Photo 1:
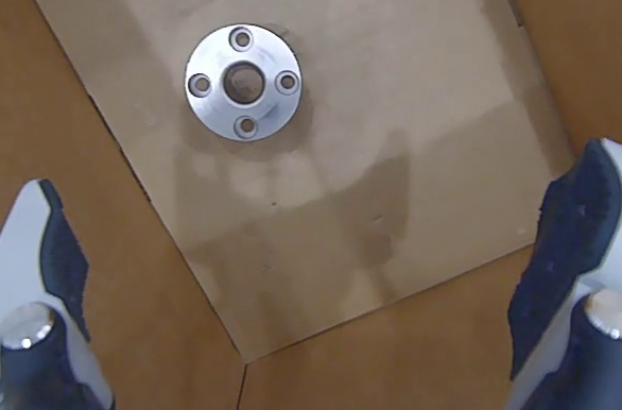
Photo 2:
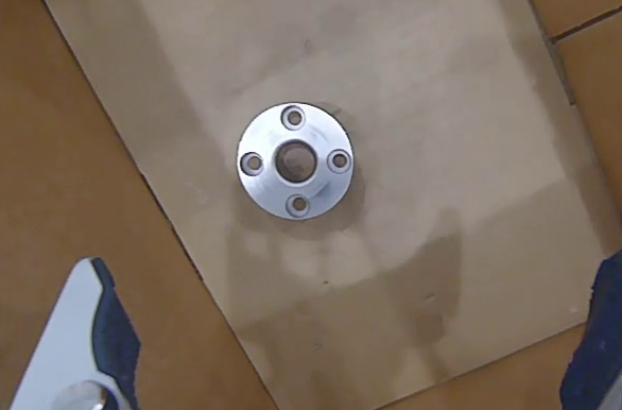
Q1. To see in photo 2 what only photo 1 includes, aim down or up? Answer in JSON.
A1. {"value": "down"}

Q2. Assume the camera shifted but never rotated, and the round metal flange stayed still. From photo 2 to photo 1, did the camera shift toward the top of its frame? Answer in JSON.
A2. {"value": "no"}

